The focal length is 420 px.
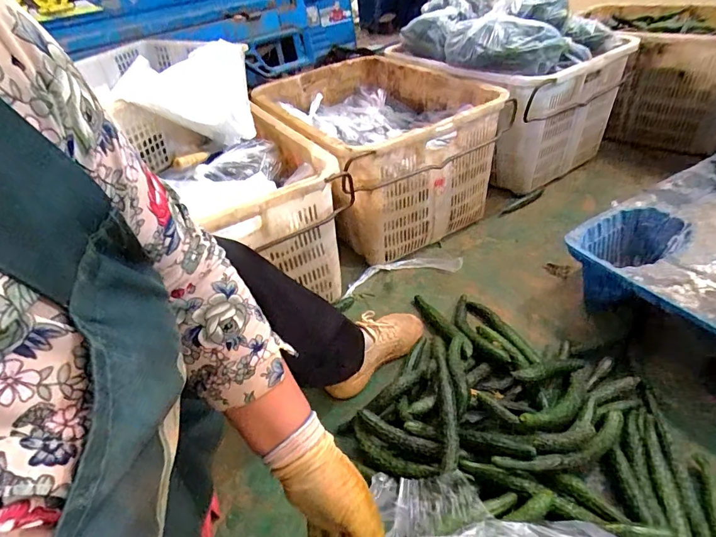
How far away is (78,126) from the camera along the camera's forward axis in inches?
8.39

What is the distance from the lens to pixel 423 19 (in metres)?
1.29

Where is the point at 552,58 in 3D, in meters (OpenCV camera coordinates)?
(0.493, -0.533, 1.070)

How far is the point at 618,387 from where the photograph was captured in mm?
752

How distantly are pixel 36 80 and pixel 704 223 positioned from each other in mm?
1111

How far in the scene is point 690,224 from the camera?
0.86 meters

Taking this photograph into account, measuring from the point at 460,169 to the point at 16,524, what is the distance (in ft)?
3.38

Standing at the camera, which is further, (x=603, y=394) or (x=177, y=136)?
(x=177, y=136)

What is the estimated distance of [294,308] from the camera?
0.71 meters

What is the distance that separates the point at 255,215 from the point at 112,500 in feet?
1.97

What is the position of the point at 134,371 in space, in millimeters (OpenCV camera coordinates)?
(-115, 53, 216)

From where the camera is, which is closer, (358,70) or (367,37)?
(358,70)

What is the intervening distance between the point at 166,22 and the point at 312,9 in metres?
0.57

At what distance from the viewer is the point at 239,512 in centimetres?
67.9

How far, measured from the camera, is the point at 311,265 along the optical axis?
2.939 ft

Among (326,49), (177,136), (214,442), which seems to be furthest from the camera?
(326,49)

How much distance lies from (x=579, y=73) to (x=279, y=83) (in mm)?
941

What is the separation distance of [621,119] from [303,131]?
46.27 inches

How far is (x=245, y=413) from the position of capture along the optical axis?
38.0cm

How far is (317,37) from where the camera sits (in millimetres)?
1625

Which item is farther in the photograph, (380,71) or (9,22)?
(380,71)

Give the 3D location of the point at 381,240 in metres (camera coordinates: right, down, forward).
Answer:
(0.059, -0.070, 1.054)

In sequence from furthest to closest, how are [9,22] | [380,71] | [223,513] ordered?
[380,71] → [223,513] → [9,22]
